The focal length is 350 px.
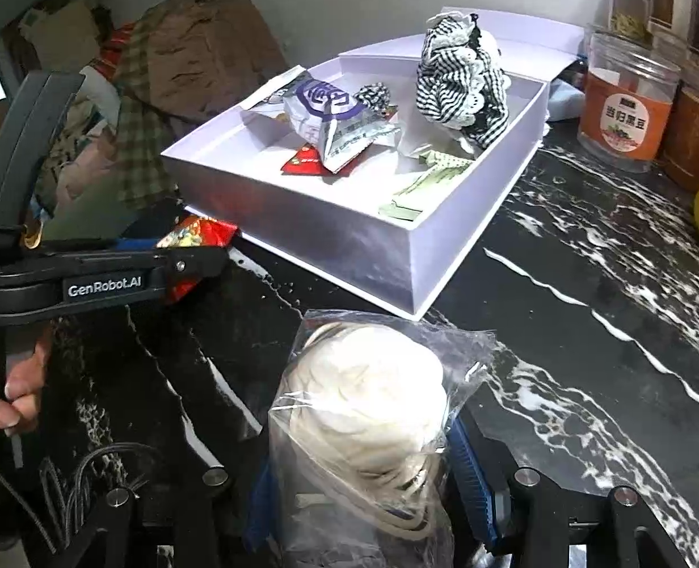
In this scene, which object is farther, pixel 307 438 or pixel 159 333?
pixel 159 333

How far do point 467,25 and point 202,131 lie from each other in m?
0.220

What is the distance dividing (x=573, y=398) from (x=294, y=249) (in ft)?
0.542

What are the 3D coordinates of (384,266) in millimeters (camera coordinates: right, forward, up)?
(15, 151, 7)

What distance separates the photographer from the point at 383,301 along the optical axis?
174 mm

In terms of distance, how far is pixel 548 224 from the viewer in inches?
7.67

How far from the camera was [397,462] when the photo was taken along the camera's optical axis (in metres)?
0.093

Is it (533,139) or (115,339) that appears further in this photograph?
(533,139)

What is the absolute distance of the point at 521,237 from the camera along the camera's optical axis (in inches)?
7.52

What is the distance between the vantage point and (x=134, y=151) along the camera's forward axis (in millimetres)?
602

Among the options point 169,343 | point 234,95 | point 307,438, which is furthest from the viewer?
point 234,95

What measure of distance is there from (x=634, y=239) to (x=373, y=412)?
0.210 m

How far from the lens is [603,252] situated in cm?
17.4

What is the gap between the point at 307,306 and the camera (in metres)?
0.184

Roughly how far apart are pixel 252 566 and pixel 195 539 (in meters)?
0.083

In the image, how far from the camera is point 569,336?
145 millimetres

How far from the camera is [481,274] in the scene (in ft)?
0.585

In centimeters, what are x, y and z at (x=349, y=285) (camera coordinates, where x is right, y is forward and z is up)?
(0.0, 18.5, -0.1)

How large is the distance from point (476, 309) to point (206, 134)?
246mm

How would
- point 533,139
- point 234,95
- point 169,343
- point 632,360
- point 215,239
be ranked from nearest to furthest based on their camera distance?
point 632,360 < point 169,343 < point 215,239 < point 533,139 < point 234,95

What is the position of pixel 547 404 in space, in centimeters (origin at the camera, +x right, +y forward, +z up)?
(8.5, 12.7, -5.1)

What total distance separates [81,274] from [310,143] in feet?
0.729

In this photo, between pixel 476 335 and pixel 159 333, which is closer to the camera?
pixel 476 335
